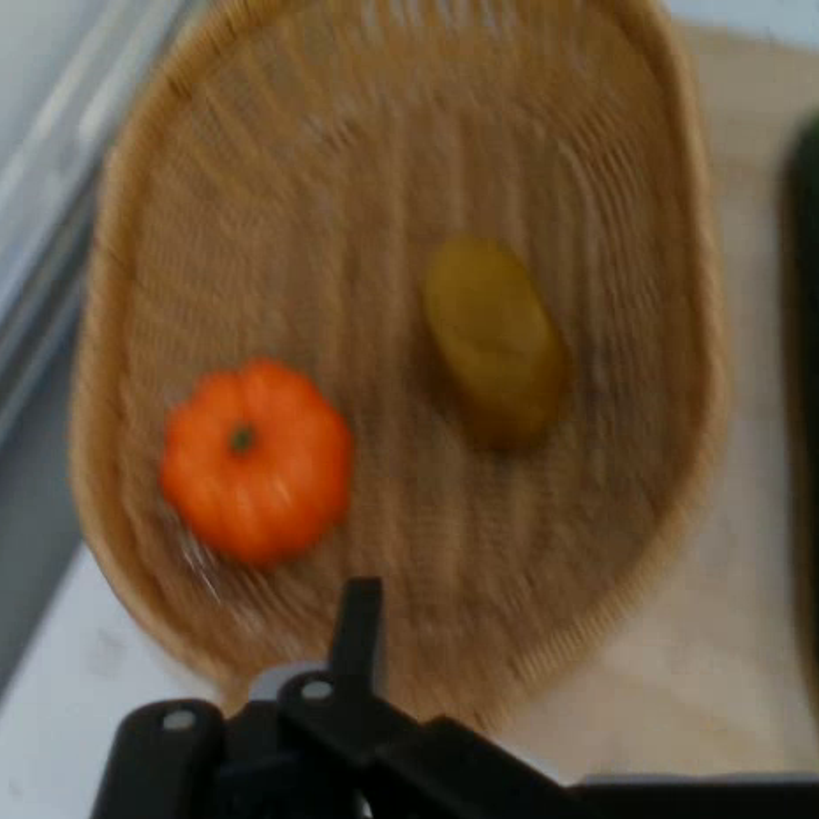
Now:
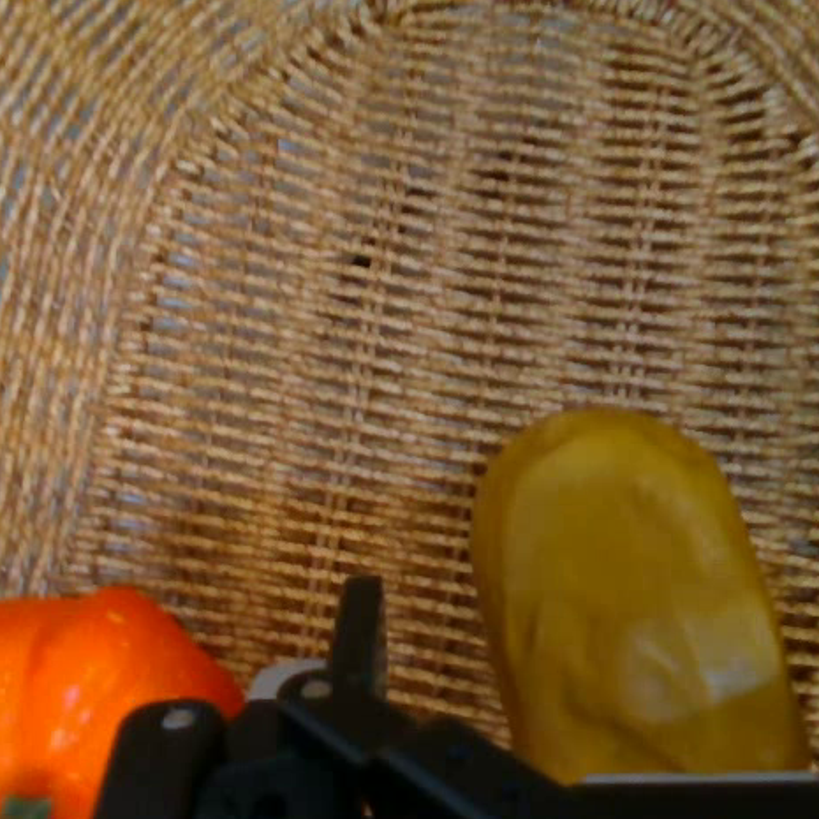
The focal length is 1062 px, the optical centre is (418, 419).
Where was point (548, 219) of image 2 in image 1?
[445, 198]
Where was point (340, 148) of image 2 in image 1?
[343, 192]
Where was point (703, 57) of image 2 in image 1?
[503, 114]
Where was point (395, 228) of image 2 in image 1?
[374, 218]
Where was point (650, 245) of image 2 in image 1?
[493, 198]
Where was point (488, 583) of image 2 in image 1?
[430, 322]
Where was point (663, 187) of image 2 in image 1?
[495, 173]
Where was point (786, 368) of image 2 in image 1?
[563, 233]
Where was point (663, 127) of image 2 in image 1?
[491, 148]
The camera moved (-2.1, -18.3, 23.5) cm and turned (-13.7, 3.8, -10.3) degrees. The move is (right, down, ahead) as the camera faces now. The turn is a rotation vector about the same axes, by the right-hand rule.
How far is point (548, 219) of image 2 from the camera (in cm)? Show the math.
Match in image 1: (445, 198)
Lens distortion: small
Corrected for the turn = (445, 198) rotated by (13.7, -3.8, 10.3) degrees = (440, -82)
Shift in y = -82 - 219 = -301 px
Pixels from centre = -82 - 419 = -501 px
Depth = (focal length · move down - pixels from centre · move ahead) / shift = (1062 · (-18.3) - (-501) · 23.5) / (-301) = (-19434.6 - (-11773.5)) / (-301) = -7661.1 / (-301) = 25.5 cm
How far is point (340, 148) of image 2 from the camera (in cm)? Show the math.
Match in image 1: (343, 192)
Lens distortion: small
Corrected for the turn = (343, 192) rotated by (13.7, -3.8, 10.3) degrees = (332, -112)
Shift in y = -112 - 148 = -260 px
Pixels from centre = -112 - 419 = -531 px
Depth = (focal length · move down - pixels from centre · move ahead) / shift = (1062 · (-18.3) - (-531) · 23.5) / (-260) = (-19434.6 - (-12478.5)) / (-260) = -6956.1 / (-260) = 26.8 cm
